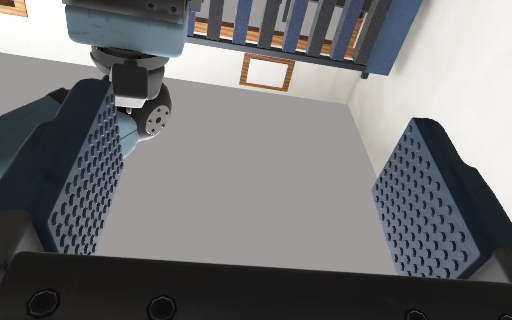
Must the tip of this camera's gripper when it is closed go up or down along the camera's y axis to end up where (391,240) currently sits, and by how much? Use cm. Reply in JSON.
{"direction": "down", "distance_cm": 3.4}

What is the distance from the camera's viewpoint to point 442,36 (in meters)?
2.67

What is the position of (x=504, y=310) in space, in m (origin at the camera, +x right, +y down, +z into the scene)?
(0.046, 0.028, 0.069)

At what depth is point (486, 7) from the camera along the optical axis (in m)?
2.26

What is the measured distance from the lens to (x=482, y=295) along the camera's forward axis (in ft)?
0.23

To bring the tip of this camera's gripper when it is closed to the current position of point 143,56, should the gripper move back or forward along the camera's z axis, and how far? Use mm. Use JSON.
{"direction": "forward", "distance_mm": 197}

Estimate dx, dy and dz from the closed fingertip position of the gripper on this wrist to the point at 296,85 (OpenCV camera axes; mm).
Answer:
(444, -812, 4000)

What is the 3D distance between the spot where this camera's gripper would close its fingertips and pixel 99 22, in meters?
0.24

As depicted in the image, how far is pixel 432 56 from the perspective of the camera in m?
2.76

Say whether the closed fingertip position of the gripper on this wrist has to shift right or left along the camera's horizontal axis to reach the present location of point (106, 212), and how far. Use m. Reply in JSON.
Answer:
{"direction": "left", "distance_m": 0.048}

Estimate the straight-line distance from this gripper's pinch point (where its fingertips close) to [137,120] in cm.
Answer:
25.7

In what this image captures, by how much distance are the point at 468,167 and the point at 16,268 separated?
11.2 cm

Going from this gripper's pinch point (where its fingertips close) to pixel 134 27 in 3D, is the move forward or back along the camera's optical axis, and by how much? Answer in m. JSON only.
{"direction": "forward", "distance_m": 0.179}

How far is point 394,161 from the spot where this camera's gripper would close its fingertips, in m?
0.05

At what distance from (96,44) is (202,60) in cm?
373.1

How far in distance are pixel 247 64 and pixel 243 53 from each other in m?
0.12

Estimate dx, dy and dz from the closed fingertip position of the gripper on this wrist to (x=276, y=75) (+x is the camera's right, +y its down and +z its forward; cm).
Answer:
(21.7, -89.6, 388.1)

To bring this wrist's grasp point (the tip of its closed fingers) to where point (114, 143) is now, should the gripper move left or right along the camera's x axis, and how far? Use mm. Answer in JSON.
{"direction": "left", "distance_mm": 46}

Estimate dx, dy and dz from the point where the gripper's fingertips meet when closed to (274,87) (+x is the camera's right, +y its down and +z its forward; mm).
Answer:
(202, -790, 3997)

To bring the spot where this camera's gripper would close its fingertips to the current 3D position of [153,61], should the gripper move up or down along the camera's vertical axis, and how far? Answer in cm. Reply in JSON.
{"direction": "up", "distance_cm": 8.1}
